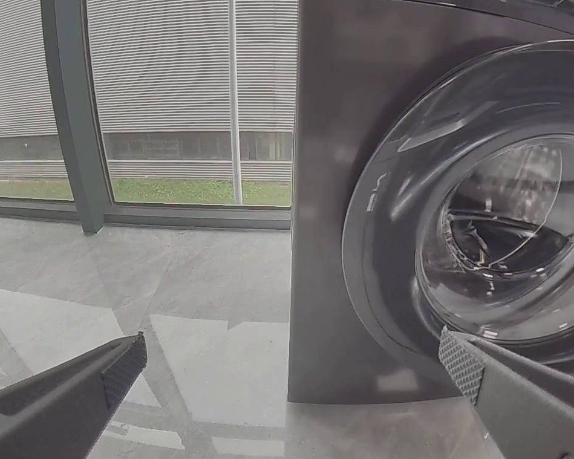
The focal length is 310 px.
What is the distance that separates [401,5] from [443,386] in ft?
2.198

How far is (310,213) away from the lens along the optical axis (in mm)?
370

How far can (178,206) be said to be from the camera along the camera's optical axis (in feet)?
4.023

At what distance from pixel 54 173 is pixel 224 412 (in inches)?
46.65

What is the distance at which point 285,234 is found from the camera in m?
1.183

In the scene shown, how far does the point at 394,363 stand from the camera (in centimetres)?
52.7

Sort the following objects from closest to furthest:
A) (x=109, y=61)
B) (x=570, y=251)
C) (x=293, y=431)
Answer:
(x=570, y=251), (x=293, y=431), (x=109, y=61)

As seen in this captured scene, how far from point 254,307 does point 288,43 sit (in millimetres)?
814

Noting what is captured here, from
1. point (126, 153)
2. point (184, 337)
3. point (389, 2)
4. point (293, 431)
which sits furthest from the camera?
point (126, 153)

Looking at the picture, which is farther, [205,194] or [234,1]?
[205,194]

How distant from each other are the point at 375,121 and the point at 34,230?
56.48 inches

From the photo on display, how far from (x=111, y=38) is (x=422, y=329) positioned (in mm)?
1224

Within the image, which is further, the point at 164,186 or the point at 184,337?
the point at 164,186

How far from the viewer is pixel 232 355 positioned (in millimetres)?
738

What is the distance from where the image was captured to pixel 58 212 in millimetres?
1186

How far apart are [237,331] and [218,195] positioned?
58.6cm

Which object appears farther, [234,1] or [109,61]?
[109,61]

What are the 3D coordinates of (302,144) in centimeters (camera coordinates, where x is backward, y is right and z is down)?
(-32.7, 1.6, -9.0)

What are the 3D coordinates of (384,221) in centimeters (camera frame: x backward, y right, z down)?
(-34.5, 10.8, -0.7)

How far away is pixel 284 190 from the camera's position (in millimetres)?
1188

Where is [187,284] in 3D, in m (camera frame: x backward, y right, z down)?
(-0.937, -0.299, 0.171)

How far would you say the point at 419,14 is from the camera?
241 mm

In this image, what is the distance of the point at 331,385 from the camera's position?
0.574 metres
